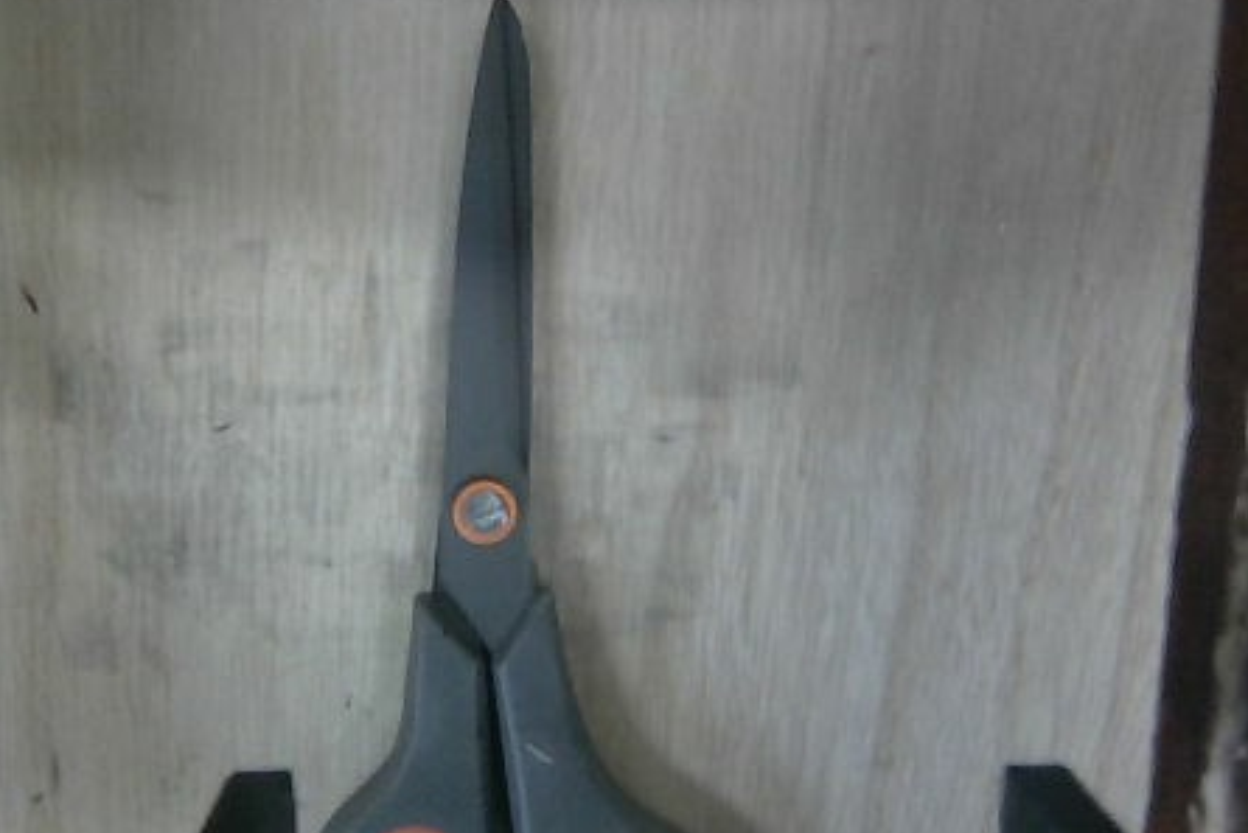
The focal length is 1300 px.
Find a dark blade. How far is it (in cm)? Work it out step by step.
Position in the image: (486, 579)
Endpoints: (480, 57), (484, 638)
Apparent size = √((484 - 480)² + (638 - 57)²) = 581 px
Actual size ≈ 9.5 cm
Depth = focal length × actual size / apparent size = 1300 × 9.5 / 581 = 21.3 cm
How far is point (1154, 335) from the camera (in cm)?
22.1
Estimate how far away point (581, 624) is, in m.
0.224
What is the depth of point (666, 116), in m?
0.209
